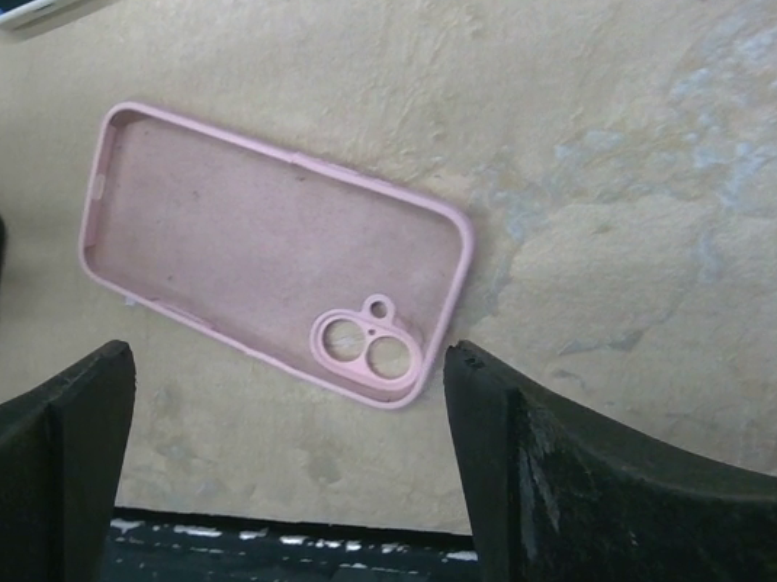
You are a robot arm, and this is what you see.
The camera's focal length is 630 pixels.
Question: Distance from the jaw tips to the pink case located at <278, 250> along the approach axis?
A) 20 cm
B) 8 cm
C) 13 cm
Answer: B

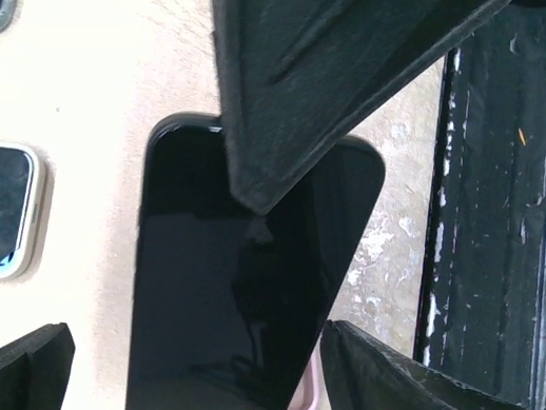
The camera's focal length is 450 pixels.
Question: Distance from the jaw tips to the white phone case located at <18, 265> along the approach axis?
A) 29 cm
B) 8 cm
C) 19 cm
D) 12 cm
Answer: B

